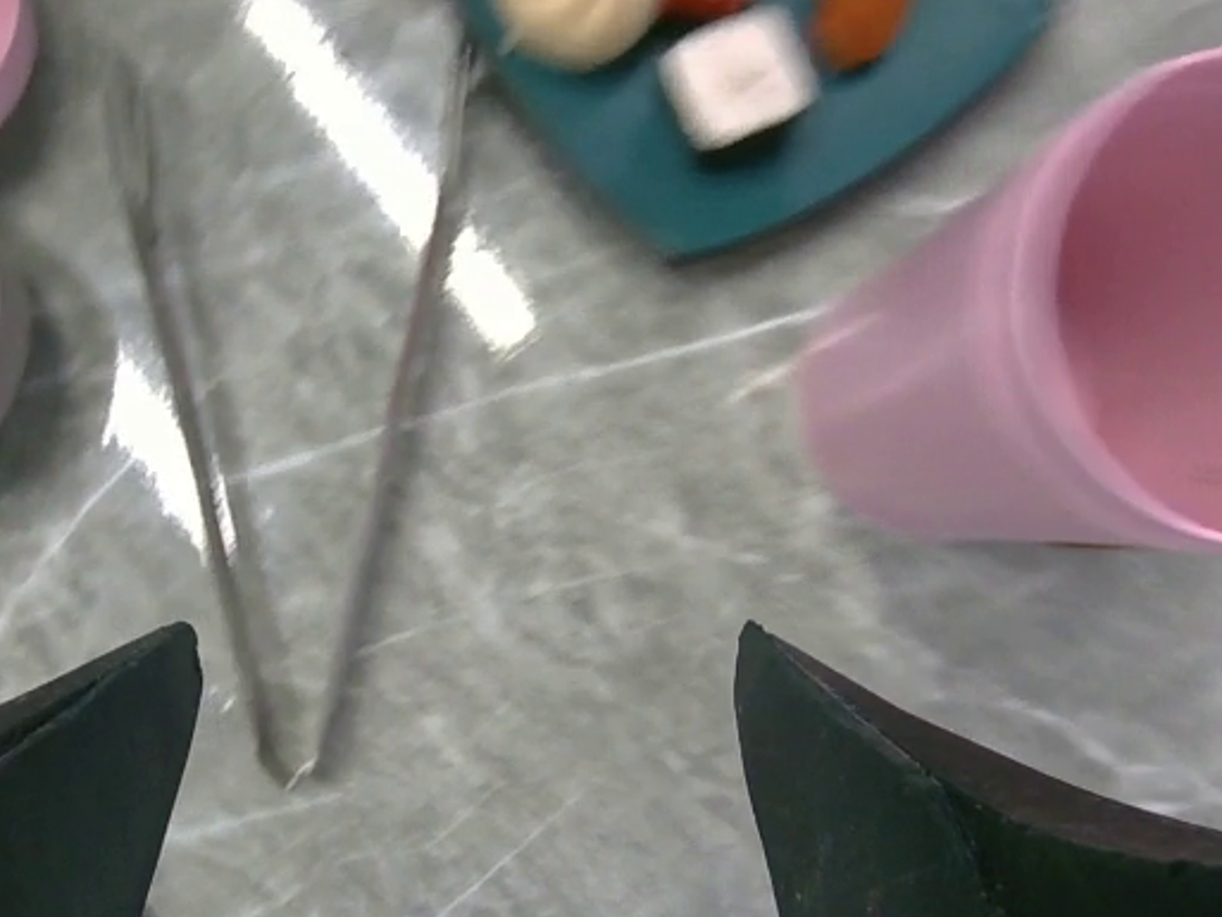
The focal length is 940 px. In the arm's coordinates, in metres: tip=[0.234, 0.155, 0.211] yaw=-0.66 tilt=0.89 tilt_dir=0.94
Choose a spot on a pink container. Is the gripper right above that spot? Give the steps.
Pink container: at (1030, 384)
Where the gripper would land: (502, 592)
Offset right in the picture ≈ 0.116 m
Offset up in the picture ≈ 0.051 m
Picture right, in the arm's axes = (cos(yaw), sin(yaw)) = (cos(-0.66), sin(-0.66)) = (0.790, -0.613)
Picture up, in the arm's axes = (-sin(yaw), cos(yaw)) = (0.613, 0.790)
Move = offset right × picture right + offset up × picture up = 0.116 × (0.790, -0.613) + 0.051 × (0.613, 0.790) = (0.123, -0.031) m
Goal = tip + move = (0.234, 0.155) + (0.123, -0.031) = (0.357, 0.124) m
Distance to move = √(0.123² + (-0.031)²) = 0.127 m
Lined up (within 0.02 m)? 0.127 ≥ 0.02, so no
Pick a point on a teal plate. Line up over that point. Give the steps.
Teal plate: at (977, 20)
Where the gripper would land: (502, 592)
Offset right in the picture ≈ 0.170 m
Offset up in the picture ≈ 0.205 m
Picture right, in the arm's axes = (cos(yaw), sin(yaw)) = (cos(-0.66), sin(-0.66)) = (0.790, -0.613)
Picture up, in the arm's axes = (-sin(yaw), cos(yaw)) = (0.613, 0.790)
Move = offset right × picture right + offset up × picture up = 0.170 × (0.790, -0.613) + 0.205 × (0.613, 0.790) = (0.260, 0.058) m
Goal = tip + move = (0.234, 0.155) + (0.260, 0.058) = (0.494, 0.213) m
Distance to move = √(0.260² + 0.058²) = 0.266 m
Lined up to begin with (within 0.02 m)? 0.266 ≥ 0.02, so no
